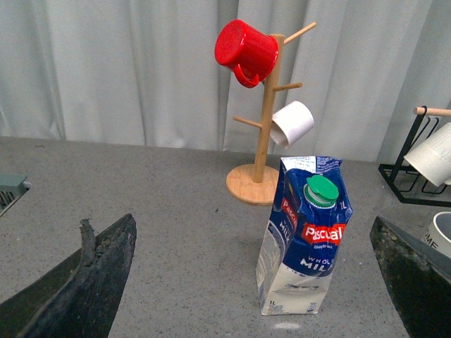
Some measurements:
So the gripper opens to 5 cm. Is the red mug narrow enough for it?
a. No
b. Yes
a
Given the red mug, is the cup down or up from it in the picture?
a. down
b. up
a
